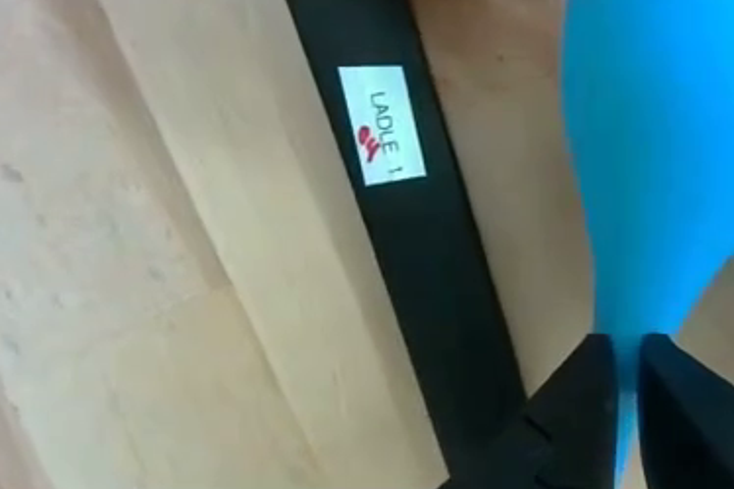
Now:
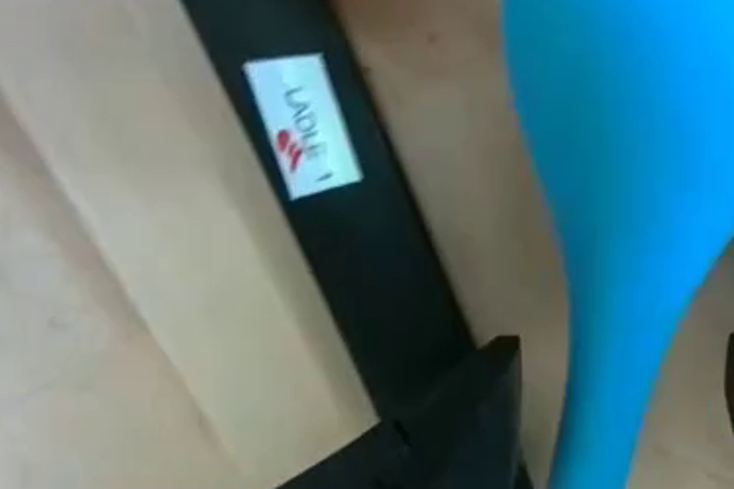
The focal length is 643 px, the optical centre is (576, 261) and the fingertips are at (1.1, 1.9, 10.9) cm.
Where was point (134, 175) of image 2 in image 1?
[232, 152]
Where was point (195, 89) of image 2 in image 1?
[293, 84]
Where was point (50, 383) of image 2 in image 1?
[144, 325]
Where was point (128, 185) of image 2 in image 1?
[226, 160]
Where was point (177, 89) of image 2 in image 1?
[276, 82]
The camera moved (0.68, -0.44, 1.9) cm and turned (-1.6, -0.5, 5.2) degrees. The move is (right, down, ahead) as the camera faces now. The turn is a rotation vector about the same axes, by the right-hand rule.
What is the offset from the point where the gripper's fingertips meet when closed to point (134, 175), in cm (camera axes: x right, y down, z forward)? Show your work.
Same point in image 1: (232, 152)
Lens distortion: small
Without the rotation = (232, 152) rotated by (1.6, 0.5, -5.2) degrees = (228, 165)
Shift in x = 228 − 134 = 94 px
Pixels from centre = 228 − 576 = -348 px
Depth = (focal length × move right − pixels from centre × move ahead) / shift = (643 × 0.68 − (-348) × 1.9) / 94 = (437.24 − (-661.2)) / 94 = 1098.44 / 94 = 11.7 cm
Right of the camera ≈ -8.2 cm
Down from the camera ≈ -1.6 cm
Offset = (right, down, depth) − fingertips = (-8.2, -1.6, 11.7) − (1.1, 1.9, 10.9) = (-9.3, -3.5, 0.8) cm
Between the fingers? no
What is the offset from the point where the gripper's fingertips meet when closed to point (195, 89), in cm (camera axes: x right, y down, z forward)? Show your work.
Same point in image 1: (293, 84)
Lens distortion: small
Without the rotation = (293, 84) rotated by (1.6, 0.5, -5.2) degrees = (282, 92)
Shift in x = 282 − 195 = 87 px
Pixels from centre = 282 − 576 = -294 px
Depth = (focal length × move right − pixels from centre × move ahead) / shift = (643 × 0.68 − (-294) × 1.9) / 87 = (437.24 − (-558.6)) / 87 = 995.84 / 87 = 11.4 cm
Right of the camera = (x − centre x) × depth / focal length = (195 − 576) × 11.4 / 643 = -6.8 cm
Down from the camera = (y − centre y) × depth / focal length = (89 − 261) × 11.4 / 643 = -3.0 cm
Offset = (right, down, depth) − fingertips = (-6.8, -3.0, 11.4) − (1.1, 1.9, 10.9) = (-7.9, -4.9, 0.5) cm
Between the fingers? no
